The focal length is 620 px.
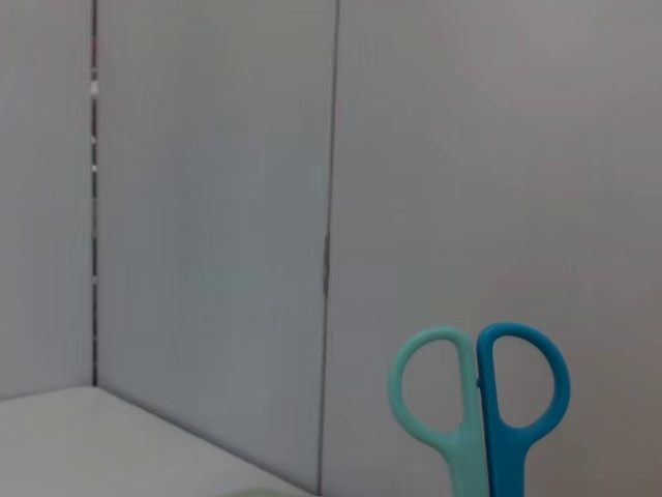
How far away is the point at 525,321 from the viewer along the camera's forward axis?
387 millimetres

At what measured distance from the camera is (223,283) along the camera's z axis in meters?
0.597

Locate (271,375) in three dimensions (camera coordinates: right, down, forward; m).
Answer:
(-0.059, 0.112, 0.559)

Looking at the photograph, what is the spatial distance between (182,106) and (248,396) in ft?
0.950

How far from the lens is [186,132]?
622mm

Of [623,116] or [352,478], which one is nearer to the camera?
[623,116]

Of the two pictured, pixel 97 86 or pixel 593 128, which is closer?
pixel 593 128

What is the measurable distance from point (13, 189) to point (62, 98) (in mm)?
116

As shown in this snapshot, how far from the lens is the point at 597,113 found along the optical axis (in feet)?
1.158

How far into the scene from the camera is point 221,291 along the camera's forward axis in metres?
0.601

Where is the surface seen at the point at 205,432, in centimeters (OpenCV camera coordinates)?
(-13.3, 18.3, 63.3)

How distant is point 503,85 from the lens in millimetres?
390

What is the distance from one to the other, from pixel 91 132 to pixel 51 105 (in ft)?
0.171

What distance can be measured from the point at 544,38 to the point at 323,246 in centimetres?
22.5

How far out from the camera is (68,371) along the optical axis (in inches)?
30.07

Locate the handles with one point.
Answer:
[492,455]

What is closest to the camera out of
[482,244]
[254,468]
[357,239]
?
[482,244]

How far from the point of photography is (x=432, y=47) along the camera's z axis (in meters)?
0.423
